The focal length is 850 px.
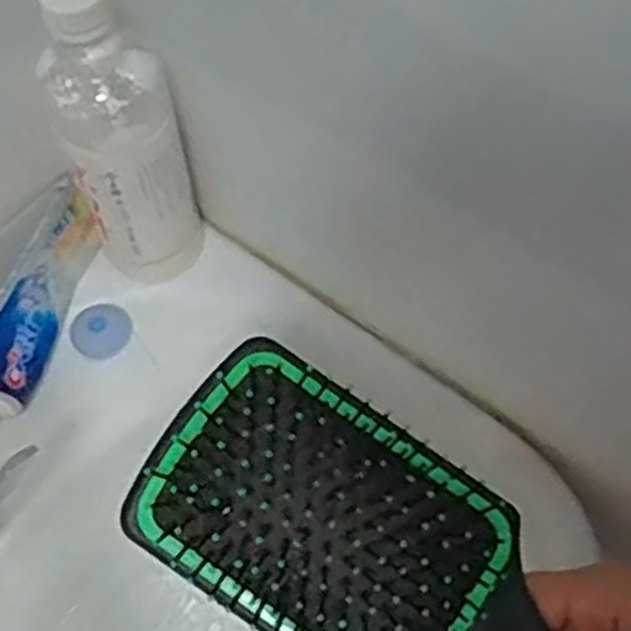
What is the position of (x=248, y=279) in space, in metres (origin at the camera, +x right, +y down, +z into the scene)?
(-0.044, -0.025, 0.569)

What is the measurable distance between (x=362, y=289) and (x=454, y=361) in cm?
7.0

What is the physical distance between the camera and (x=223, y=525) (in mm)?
275

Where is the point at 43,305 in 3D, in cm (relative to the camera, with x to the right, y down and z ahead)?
(-16.7, -0.7, 54.0)

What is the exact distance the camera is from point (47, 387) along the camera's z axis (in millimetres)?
527

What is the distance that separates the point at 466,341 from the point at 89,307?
0.799 ft

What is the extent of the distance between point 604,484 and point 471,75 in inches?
10.56

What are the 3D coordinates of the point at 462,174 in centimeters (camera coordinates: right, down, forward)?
(6.8, -6.5, 38.4)

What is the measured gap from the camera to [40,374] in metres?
0.53

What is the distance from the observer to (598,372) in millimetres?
424

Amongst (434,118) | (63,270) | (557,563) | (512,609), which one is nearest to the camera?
(512,609)

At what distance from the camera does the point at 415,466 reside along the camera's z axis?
28.3cm

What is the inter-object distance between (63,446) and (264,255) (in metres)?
0.17

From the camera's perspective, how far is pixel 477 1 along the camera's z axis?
12.13 inches

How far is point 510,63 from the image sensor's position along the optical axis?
32.0 centimetres

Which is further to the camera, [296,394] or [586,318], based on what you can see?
[586,318]

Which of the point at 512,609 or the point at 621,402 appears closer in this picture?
the point at 512,609

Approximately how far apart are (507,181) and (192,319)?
25.4cm

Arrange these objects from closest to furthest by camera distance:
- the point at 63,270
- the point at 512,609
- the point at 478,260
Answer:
the point at 512,609
the point at 478,260
the point at 63,270

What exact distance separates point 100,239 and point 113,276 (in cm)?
2.5

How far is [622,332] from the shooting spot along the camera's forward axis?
1.283 feet

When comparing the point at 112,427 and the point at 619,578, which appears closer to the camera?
the point at 619,578

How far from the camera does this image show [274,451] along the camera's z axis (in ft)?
0.92
